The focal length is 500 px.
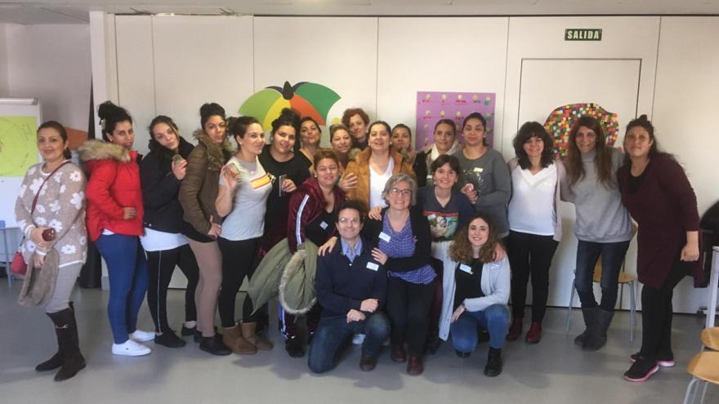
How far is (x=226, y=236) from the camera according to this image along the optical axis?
10.2 ft

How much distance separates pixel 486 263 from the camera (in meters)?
3.09

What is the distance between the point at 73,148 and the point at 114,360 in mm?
2765

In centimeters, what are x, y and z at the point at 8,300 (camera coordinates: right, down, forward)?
(-299, 84, 428)

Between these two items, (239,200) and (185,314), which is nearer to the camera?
(239,200)

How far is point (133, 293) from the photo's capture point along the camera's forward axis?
130 inches

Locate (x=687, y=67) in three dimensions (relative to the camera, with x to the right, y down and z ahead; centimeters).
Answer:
(263, -108, 402)

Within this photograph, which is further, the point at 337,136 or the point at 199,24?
the point at 199,24

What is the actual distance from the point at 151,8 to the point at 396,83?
7.04 ft

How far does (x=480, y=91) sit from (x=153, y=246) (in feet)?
9.32

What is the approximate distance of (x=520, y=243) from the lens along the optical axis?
3461 millimetres

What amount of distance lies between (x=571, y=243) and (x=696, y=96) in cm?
153

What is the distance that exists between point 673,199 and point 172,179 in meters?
2.92

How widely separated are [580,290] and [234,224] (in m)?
2.34

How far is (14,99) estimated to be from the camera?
183 inches

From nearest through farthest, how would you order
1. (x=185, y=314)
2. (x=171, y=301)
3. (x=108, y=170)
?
(x=108, y=170)
(x=185, y=314)
(x=171, y=301)

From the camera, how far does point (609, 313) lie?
337cm

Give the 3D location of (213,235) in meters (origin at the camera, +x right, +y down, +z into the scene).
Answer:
(-0.89, 0.20, 3.06)

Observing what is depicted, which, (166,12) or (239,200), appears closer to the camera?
(239,200)

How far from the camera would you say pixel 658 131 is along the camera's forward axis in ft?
13.5

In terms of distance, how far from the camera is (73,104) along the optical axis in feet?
16.5

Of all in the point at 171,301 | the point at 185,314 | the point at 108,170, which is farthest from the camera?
the point at 171,301

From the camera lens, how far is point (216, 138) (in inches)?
138
